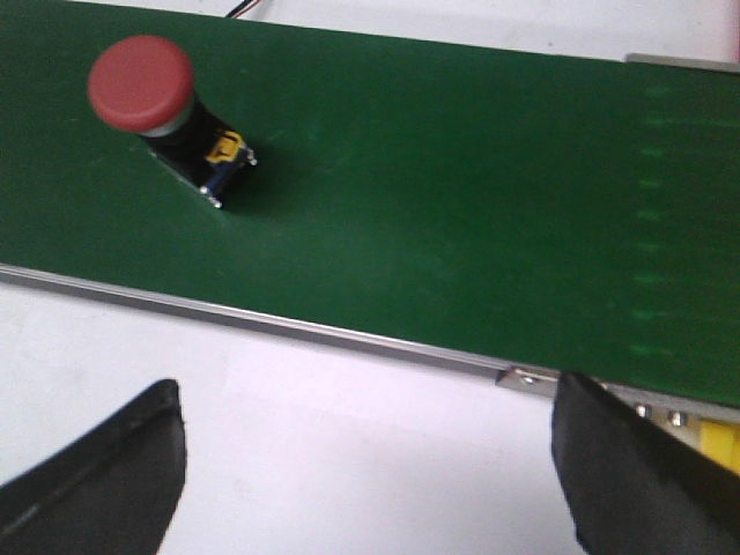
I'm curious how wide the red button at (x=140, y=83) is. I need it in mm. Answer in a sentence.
The breadth of the red button at (x=140, y=83) is about 34 mm.
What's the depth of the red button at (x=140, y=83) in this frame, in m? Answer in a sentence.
Measured from the camera, the red button at (x=140, y=83) is 0.187 m away.
